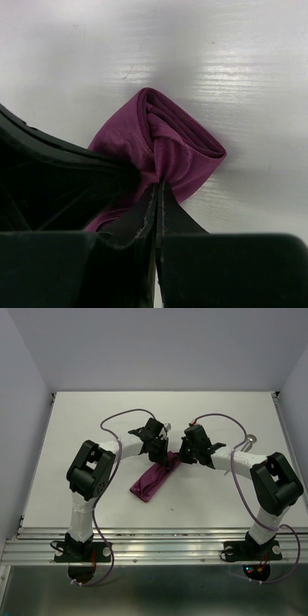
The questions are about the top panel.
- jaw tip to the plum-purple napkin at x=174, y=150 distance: 0.024 m
